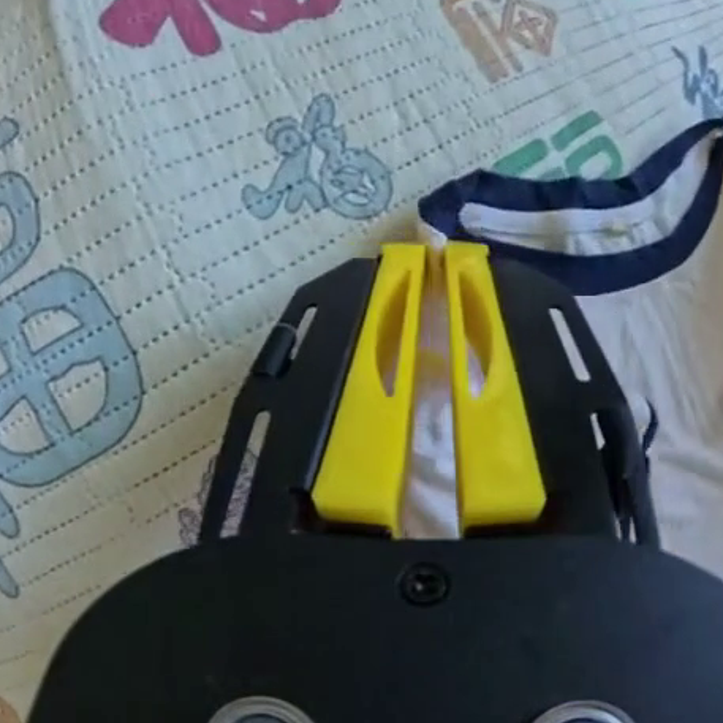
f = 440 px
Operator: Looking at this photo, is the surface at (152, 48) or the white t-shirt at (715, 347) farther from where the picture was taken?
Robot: The white t-shirt at (715, 347)
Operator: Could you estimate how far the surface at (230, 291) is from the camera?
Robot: 0.145 m
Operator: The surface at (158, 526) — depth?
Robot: 0.145 m
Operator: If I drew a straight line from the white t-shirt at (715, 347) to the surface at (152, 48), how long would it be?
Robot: 0.305 m
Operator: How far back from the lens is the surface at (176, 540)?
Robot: 0.147 m
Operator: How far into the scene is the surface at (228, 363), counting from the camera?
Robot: 0.147 m
